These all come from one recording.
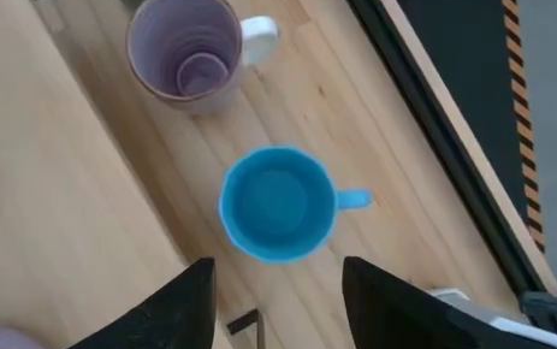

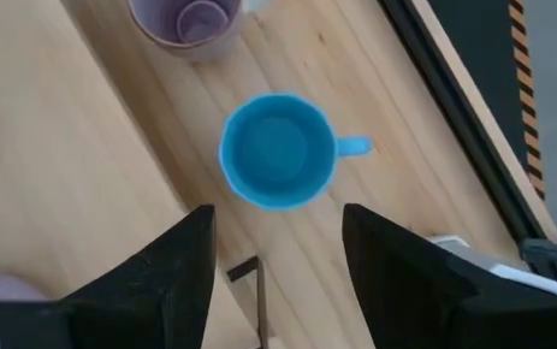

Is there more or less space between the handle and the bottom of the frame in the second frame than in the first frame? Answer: more
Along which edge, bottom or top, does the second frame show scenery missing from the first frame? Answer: bottom
